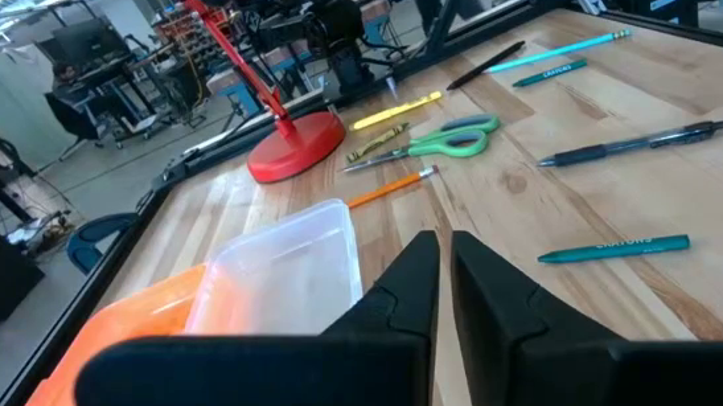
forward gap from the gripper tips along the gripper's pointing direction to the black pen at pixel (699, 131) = 22.6 cm
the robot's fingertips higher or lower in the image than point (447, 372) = higher
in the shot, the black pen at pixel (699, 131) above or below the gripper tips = above
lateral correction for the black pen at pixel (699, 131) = right
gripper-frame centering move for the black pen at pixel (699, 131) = 21.4 cm right / 2.1 cm down
